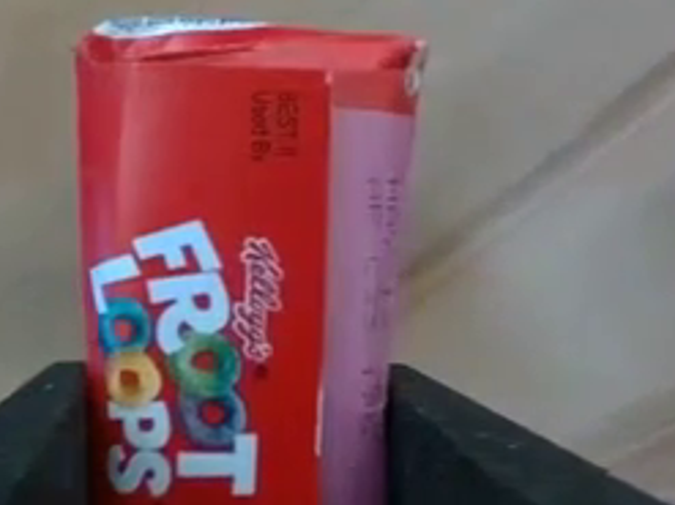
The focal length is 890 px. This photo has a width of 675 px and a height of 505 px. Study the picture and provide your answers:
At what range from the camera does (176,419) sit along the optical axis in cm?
9.4

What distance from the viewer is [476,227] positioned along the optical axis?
225 mm

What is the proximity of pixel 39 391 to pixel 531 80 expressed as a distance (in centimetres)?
16.3

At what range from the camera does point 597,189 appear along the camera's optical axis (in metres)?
0.23

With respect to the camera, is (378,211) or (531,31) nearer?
(378,211)

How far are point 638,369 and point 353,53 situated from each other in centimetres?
16.0

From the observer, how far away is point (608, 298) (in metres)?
0.23

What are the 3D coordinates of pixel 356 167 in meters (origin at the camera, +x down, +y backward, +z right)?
(-0.009, -0.095, 0.002)

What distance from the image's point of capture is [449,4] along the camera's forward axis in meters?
0.22

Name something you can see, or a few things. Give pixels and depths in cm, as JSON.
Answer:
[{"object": "red cereal box", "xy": [230, 388], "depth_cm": 9.4}]

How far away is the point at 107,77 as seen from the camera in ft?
0.31

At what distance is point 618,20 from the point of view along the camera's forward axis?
226 mm

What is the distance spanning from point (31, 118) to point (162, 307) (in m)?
0.14

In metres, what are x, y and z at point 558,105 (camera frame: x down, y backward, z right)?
(-0.035, -0.225, 0.051)

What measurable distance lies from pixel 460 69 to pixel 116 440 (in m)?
0.15

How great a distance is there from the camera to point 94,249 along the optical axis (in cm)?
9.5

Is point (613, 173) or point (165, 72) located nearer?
point (165, 72)
